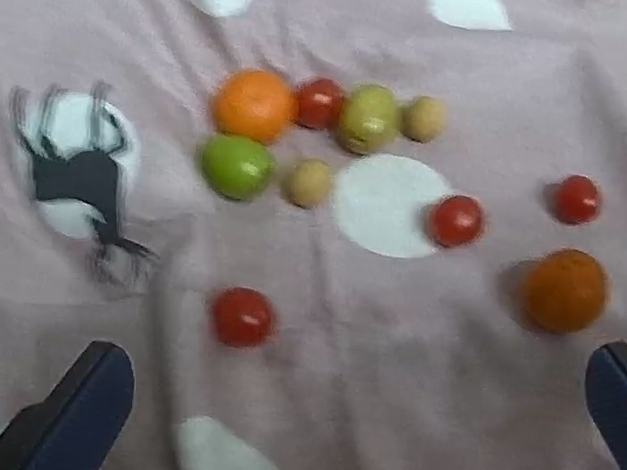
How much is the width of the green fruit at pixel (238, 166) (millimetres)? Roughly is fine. 39 millimetres
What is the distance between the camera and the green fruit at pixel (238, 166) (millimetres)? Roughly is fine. 278 millimetres
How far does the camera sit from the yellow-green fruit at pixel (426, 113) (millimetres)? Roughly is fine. 325 millimetres
